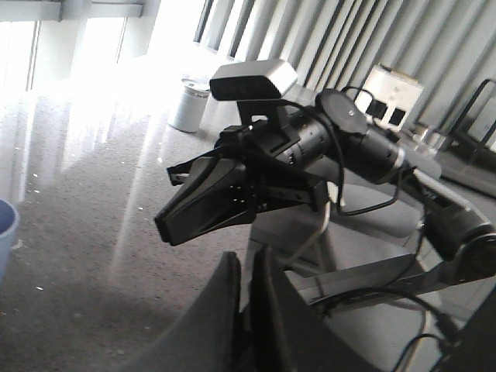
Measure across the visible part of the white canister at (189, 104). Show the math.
True size ~ 7.8 cm
Opposite edges: (176, 100), (204, 109)
Apparent size = sqrt((204 - 176)**2 + (109 - 100)**2) = 29 px
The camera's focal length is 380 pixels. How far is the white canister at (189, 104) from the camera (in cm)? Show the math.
Distance = focal length * true size / apparent size = 380 * 7.8 / 29 = 102.2 cm
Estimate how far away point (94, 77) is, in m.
1.15
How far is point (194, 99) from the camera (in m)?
1.02
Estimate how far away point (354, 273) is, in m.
0.64
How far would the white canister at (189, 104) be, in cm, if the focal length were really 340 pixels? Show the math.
Distance = focal length * true size / apparent size = 340 * 7.8 / 29 = 91.4 cm
